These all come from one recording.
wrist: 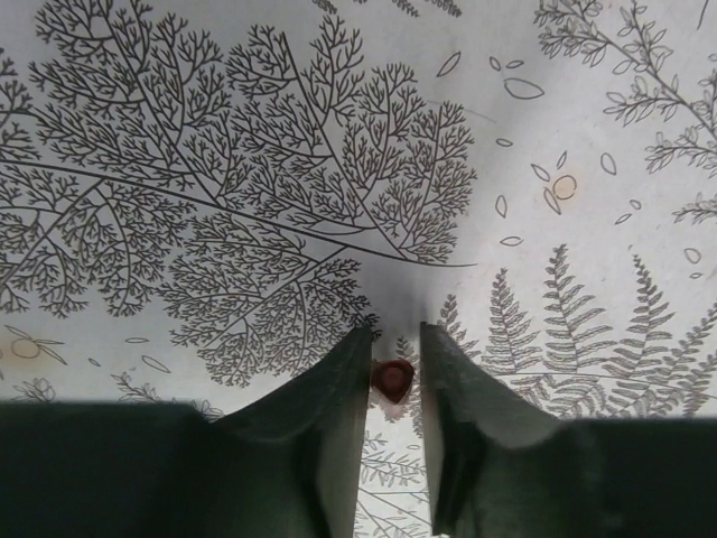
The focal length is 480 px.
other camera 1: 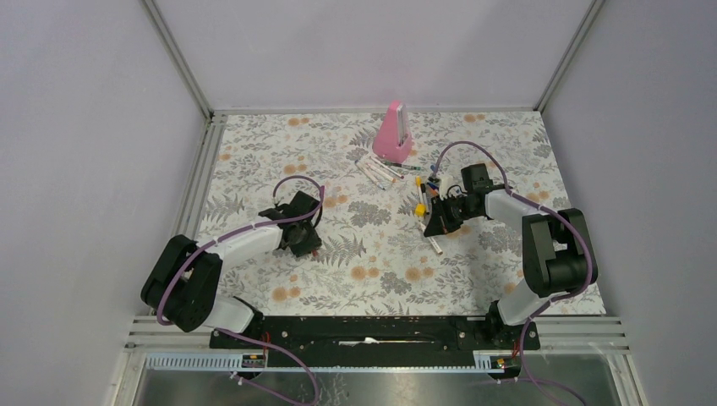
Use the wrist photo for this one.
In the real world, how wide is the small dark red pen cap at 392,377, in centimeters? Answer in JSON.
{"answer_cm": 1.3}
